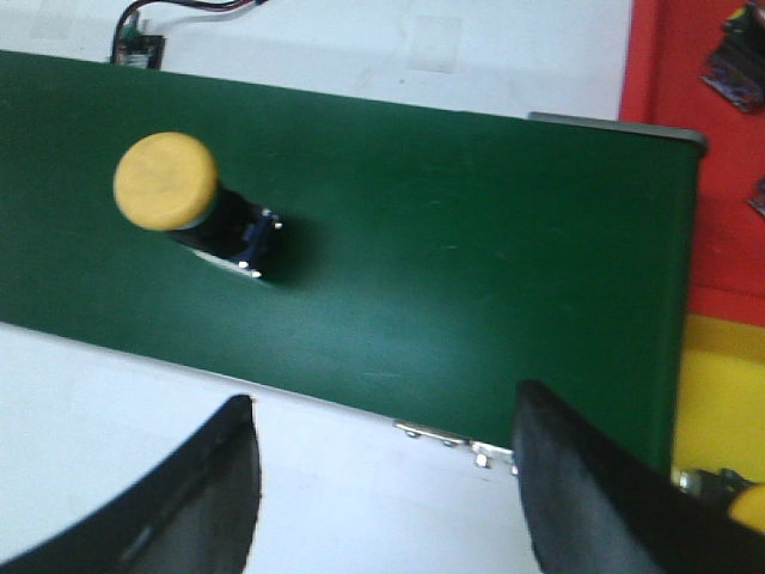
Assuming x increases rightward, does the yellow button at pixel (x=165, y=176) have a smaller x-coordinate than the image's centre pixel?
yes
Suppose a fan blew on the yellow button at pixel (x=165, y=176) from the side that faces away from the centre of the picture. Which way would it get pushed, right or left?
right
